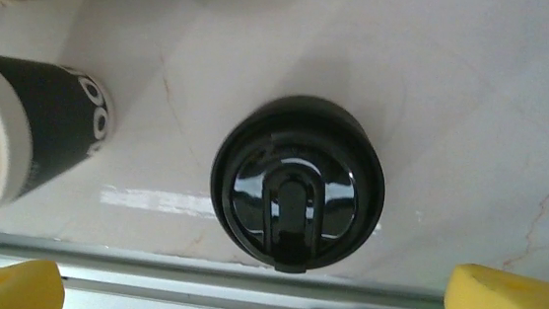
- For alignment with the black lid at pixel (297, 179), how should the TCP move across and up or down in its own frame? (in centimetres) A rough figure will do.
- right: 2 centimetres / down: 3 centimetres
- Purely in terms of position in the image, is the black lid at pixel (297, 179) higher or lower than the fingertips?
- higher
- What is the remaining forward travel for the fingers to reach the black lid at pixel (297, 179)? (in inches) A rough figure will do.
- 3 inches
